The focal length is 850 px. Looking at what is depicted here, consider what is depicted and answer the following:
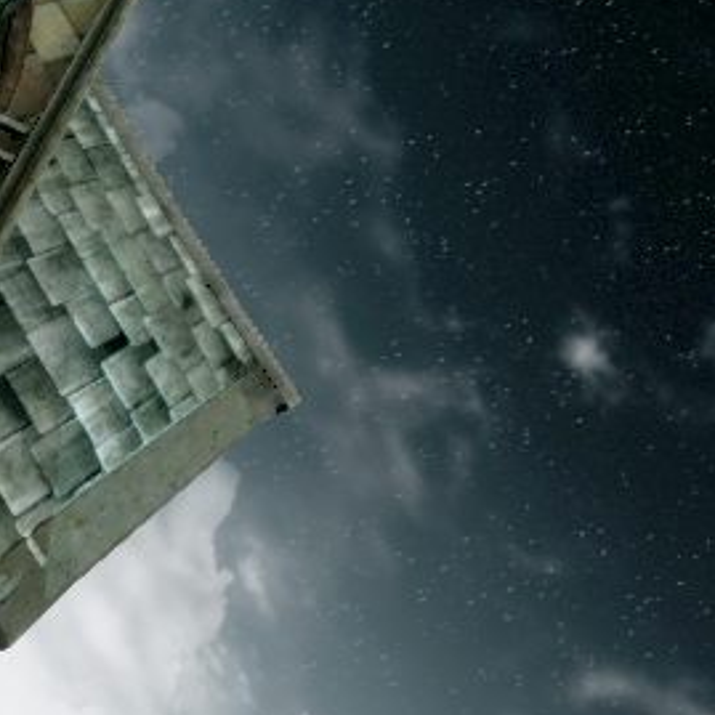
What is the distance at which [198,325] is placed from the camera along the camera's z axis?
1257 centimetres

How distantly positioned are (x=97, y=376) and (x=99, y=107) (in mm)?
4291

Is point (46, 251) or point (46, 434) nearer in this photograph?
point (46, 434)

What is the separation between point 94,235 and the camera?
11599mm

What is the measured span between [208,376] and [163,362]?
31.1 inches

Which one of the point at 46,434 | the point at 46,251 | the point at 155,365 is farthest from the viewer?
the point at 155,365

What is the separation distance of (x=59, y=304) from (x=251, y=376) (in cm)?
316

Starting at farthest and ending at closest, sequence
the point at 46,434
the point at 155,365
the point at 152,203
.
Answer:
1. the point at 152,203
2. the point at 155,365
3. the point at 46,434

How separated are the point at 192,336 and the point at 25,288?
2567 millimetres

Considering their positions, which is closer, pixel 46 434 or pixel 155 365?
pixel 46 434

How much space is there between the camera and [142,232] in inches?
485

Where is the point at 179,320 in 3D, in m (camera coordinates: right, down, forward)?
(-2.74, -0.64, 12.32)

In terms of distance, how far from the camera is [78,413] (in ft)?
34.5

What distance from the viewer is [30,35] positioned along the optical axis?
32.8 ft

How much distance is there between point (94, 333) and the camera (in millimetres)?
11062

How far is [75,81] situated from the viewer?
10.0m

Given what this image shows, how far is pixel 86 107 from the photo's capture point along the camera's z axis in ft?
40.4

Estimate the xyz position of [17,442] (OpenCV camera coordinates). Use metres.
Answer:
(-3.87, 0.81, 9.79)

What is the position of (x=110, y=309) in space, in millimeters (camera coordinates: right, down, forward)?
(-3440, -737, 11407)

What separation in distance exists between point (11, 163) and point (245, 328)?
14.8 ft

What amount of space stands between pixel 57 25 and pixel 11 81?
111 centimetres

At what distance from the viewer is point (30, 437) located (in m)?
9.93
